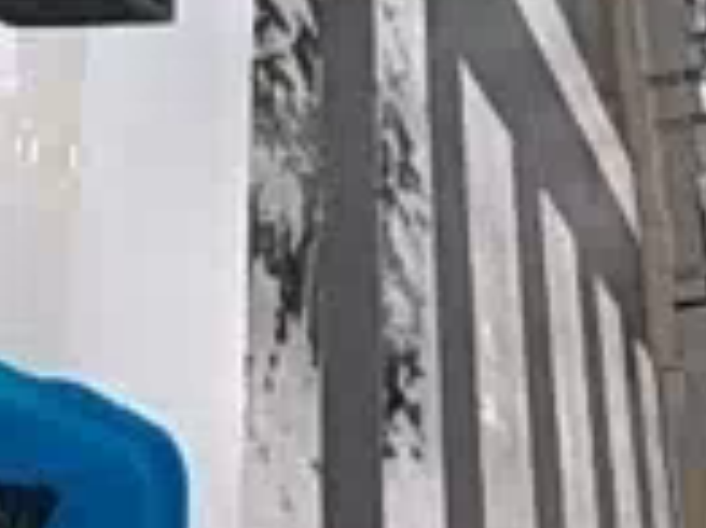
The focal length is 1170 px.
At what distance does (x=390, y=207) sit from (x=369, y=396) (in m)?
0.60

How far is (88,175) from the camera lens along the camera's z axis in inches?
24.34

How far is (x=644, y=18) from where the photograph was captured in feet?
23.71

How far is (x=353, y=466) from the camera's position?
2.68 metres

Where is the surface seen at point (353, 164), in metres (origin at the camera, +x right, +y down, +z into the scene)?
(0.014, -0.248, 3.026)

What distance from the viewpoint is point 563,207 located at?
17.328ft

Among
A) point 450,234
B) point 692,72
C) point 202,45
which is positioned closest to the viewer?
point 202,45

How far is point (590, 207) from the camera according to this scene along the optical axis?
5.85 m

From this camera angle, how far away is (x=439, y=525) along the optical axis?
10.166ft

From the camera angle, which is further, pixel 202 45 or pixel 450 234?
pixel 450 234

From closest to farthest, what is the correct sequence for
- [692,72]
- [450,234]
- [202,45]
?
[202,45] → [450,234] → [692,72]

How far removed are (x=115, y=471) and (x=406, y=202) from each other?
9.451 feet

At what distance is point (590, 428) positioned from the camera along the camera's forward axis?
4.94 metres

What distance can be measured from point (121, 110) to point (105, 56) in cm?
2.8

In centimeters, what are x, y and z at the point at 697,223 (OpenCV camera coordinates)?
(215.6, -26.1, 710.8)

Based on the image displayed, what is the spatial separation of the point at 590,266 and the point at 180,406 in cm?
507.3

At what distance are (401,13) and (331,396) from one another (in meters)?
1.46

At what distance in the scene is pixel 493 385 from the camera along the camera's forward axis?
12.374ft

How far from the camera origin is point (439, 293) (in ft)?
11.33

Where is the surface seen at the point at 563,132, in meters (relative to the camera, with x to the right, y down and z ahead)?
(1.020, -0.637, 5.603)

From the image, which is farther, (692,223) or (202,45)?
(692,223)

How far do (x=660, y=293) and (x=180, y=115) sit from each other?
669.1cm
